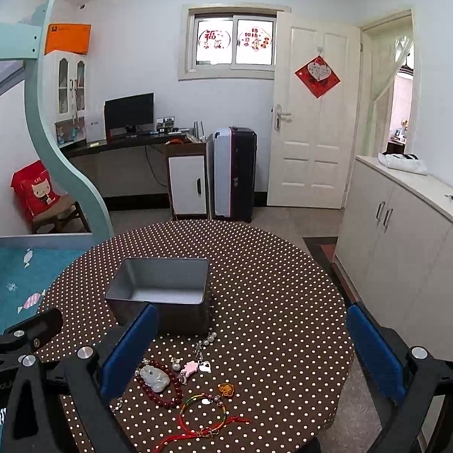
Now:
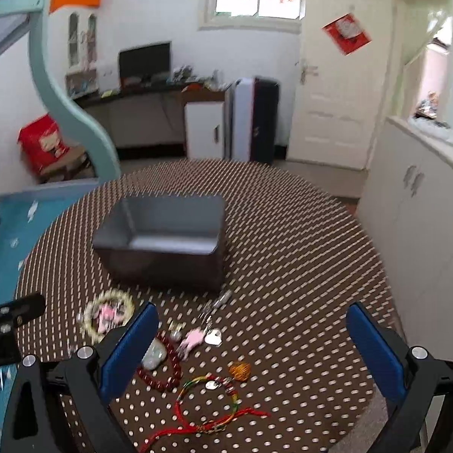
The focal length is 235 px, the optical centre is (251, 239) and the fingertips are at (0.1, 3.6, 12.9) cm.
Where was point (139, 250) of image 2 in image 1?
[141, 301]
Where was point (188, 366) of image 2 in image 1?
[187, 389]
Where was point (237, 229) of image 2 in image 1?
[220, 281]
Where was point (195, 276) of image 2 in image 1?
[188, 322]
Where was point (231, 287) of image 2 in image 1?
[216, 329]
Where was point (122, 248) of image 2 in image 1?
[126, 299]
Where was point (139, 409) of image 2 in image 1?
[151, 422]
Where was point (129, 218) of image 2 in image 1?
[131, 275]
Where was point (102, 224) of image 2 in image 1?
[108, 280]
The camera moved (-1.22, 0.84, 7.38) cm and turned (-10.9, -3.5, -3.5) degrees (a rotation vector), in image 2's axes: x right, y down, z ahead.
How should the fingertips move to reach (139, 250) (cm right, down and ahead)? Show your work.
In image 1: (141, 301)
Lens distortion: too large to triangulate
Depth by eye ≈ 20.3 cm
Right of the camera ≈ -10.5 cm
Down from the camera ≈ 1.1 cm
From the fingertips = (right, down, depth) - fingertips = (-10.5, 1.1, 20.3) - (0.1, 3.6, 12.9) = (-10.6, -2.5, 7.4) cm
Would the fingertips close on that exact spot? no
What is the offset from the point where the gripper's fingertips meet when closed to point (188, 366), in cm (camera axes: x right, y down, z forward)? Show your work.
In image 1: (187, 389)
Lens distortion: too large to triangulate
Depth by eye ≈ 18.3 cm
Right of the camera ≈ -5.7 cm
Down from the camera ≈ 11.4 cm
From the fingertips = (right, down, depth) - fingertips = (-5.7, 11.4, 18.3) - (0.1, 3.6, 12.9) = (-5.8, 7.8, 5.4) cm
Would the fingertips close on that exact spot? no
